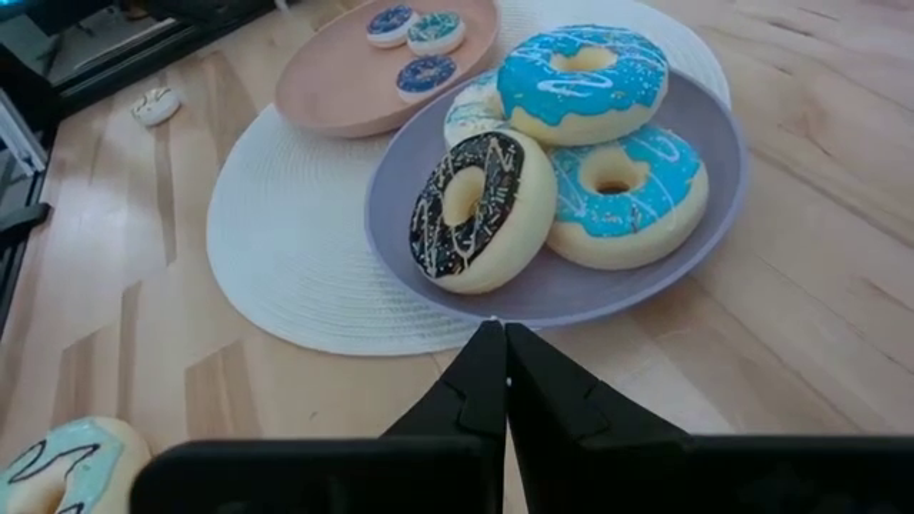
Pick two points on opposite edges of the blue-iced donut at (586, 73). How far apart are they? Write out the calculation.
Actual size ≈ 7.7 cm
Edge pixels: (499, 84), (666, 84)
Apparent size = 666 - 499 = 167 px
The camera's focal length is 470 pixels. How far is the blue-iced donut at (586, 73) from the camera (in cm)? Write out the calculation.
Depth = focal length × actual size / apparent size = 470 × 7.7 / 167 = 21.7 cm
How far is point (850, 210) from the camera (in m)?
0.21
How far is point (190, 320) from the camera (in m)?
0.28
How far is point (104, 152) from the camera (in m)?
0.47
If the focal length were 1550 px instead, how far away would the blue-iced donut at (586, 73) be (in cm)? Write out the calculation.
Depth = focal length × actual size / apparent size = 1550 × 7.7 / 167 = 71.5 cm
